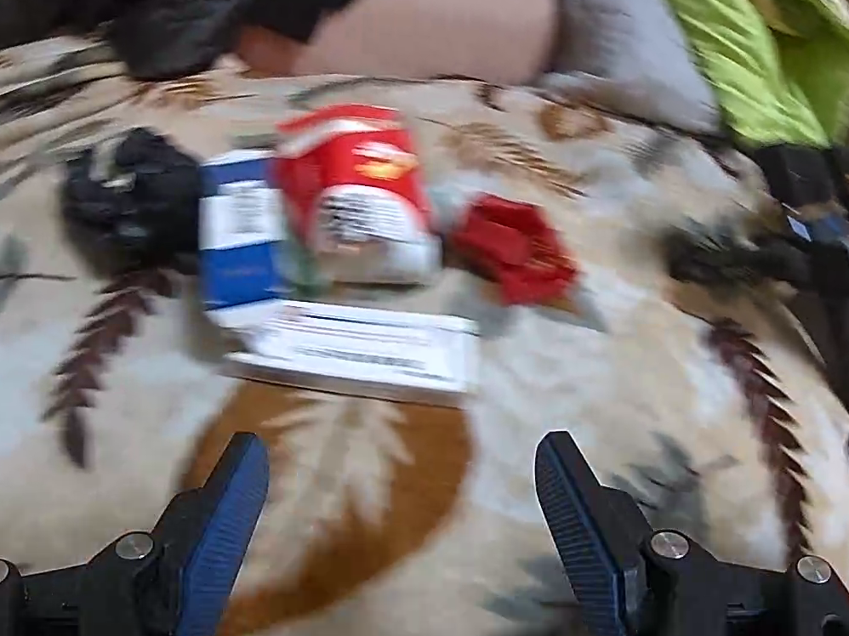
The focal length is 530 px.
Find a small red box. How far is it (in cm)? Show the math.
Location: (517, 250)
Opposite edges: (489, 281), (547, 219)
Apparent size = √((547 − 489)² + (281 − 219)²) = 85 px
Physical size ≈ 5.4 cm
Distance from the camera = focal length × physical size / apparent size = 530 × 5.4 / 85 = 33.7 cm
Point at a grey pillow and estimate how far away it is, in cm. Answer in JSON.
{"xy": [628, 29], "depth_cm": 59.6}
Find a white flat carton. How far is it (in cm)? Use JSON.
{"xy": [360, 348], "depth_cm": 24.2}
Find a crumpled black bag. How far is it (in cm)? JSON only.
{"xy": [134, 203], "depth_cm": 25.2}
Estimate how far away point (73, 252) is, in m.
0.27
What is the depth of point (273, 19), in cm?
57.5
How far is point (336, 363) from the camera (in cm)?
23.3
